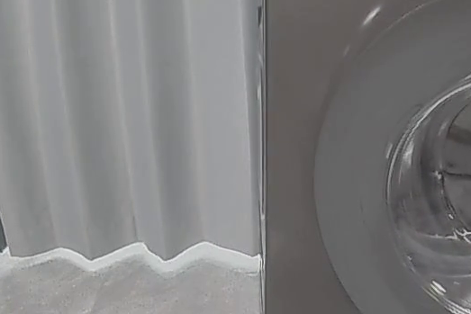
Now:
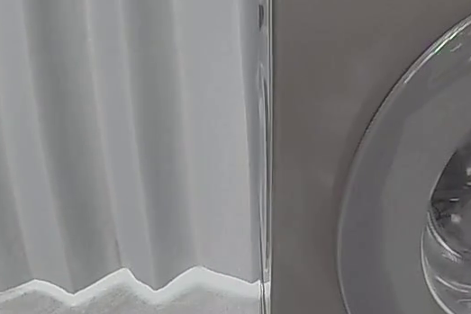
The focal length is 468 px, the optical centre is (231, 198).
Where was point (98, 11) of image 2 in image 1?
[120, 11]
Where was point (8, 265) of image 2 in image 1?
[37, 233]
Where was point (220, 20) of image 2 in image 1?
[225, 20]
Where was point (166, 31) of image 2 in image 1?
[178, 29]
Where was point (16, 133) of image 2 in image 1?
[46, 118]
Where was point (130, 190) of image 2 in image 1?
[145, 169]
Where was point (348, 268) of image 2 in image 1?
[324, 205]
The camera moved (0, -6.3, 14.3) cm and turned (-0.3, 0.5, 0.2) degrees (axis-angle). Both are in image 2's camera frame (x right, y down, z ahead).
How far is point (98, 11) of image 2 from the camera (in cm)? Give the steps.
Same point in image 1: (120, 11)
Lens distortion: too large to triangulate
Estimated depth ≈ 89.5 cm
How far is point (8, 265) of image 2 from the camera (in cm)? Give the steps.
Same point in image 1: (37, 233)
Lens distortion: too large to triangulate
Estimated depth ≈ 112.0 cm
